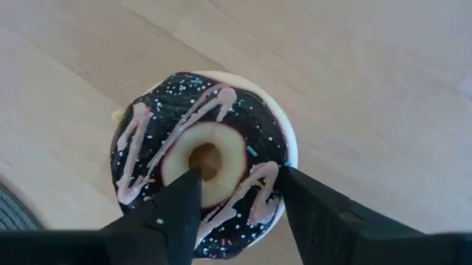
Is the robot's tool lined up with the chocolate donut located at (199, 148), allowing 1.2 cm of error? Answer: no
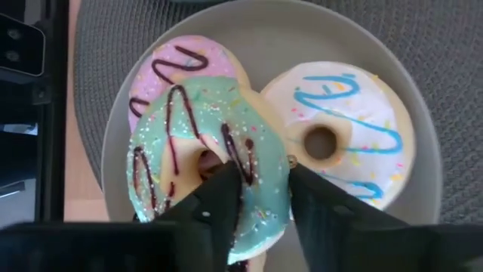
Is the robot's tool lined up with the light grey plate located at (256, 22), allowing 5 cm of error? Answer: no
